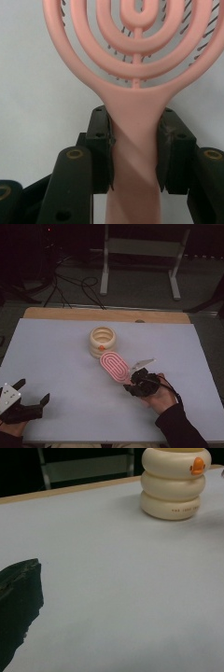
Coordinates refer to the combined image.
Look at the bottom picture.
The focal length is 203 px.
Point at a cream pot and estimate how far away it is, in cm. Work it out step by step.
Pixel: (172, 483)
Opposite edges: (141, 482), (204, 485)
Span in the image = √((204 - 141)² + (485 - 482)²) = 63 px
Actual span ≈ 9.6 cm
Distance = focal length × actual span / span in the image = 203 × 9.6 / 63 = 30.9 cm
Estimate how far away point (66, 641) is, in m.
0.17
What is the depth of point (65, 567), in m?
0.24
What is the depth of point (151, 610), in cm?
19.0
